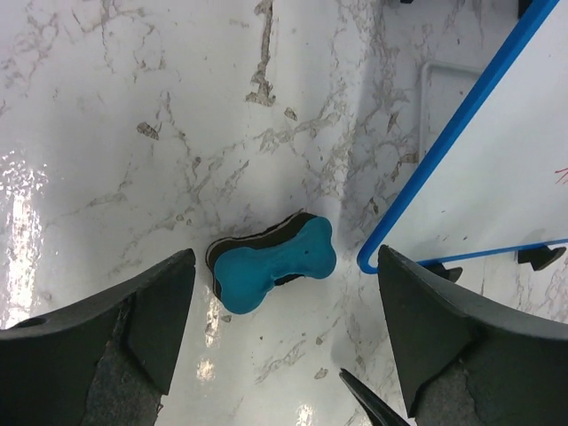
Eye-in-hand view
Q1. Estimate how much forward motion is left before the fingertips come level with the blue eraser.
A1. 2.7 cm.

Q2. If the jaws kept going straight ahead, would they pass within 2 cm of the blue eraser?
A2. No.

